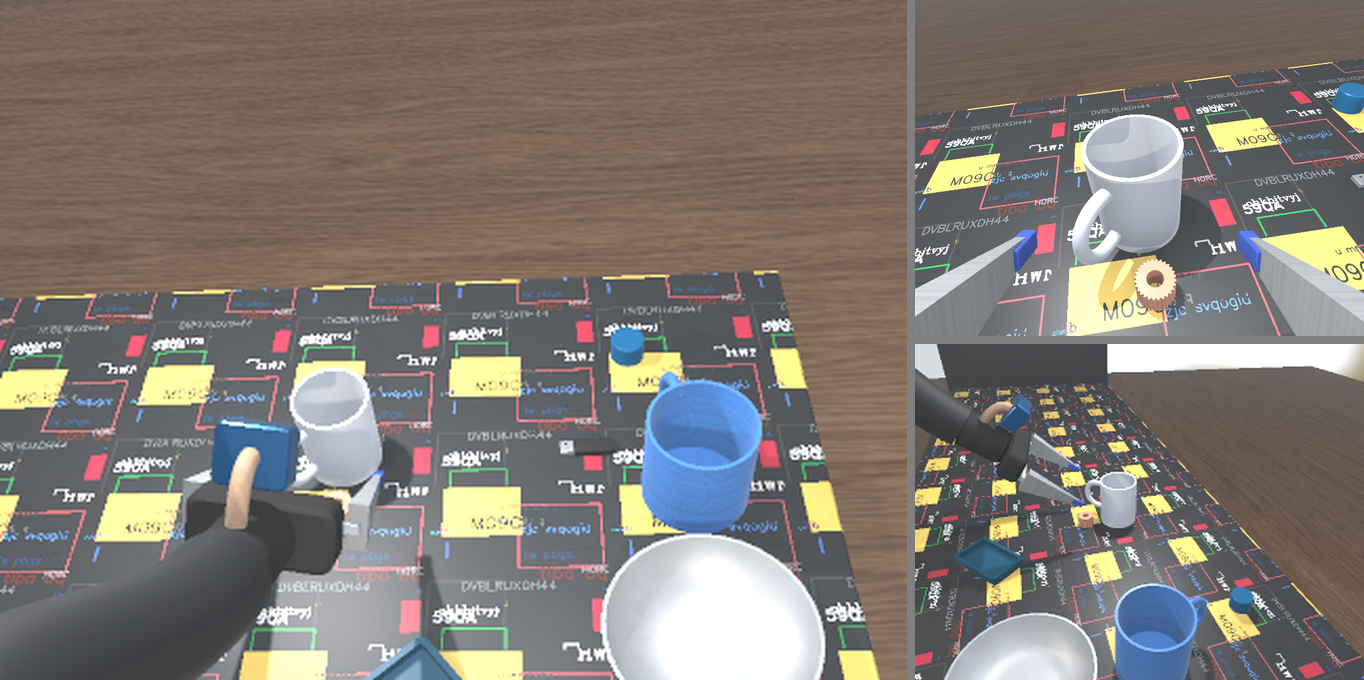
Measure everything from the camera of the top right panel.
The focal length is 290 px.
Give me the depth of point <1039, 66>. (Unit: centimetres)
About 206.2 centimetres

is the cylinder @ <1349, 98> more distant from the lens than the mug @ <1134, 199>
Yes

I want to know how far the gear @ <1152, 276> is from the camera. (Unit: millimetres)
About 203 millimetres

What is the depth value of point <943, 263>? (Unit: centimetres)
About 23.3 centimetres

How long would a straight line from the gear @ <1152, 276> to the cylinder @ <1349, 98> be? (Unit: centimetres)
About 29.7 centimetres

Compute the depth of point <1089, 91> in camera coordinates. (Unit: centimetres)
About 175.9 centimetres

